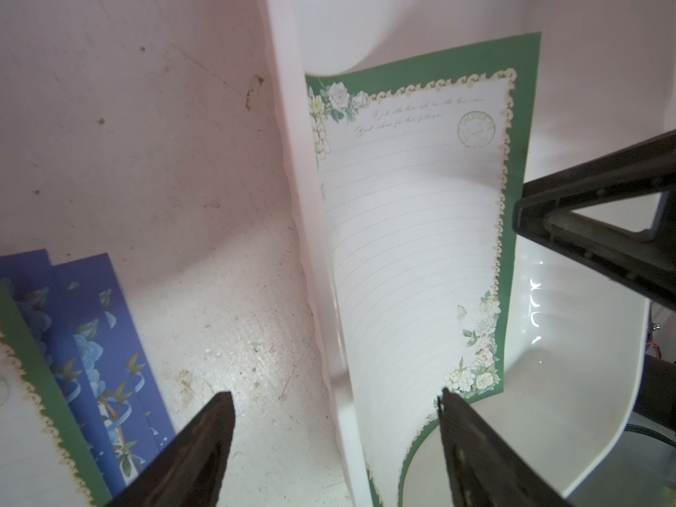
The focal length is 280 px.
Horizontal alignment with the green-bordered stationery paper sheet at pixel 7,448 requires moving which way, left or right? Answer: Left.
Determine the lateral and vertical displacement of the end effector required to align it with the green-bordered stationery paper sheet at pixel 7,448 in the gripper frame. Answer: Left: 137 millimetres, down: 35 millimetres.
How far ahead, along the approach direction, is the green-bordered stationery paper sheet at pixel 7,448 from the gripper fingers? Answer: 9 millimetres.
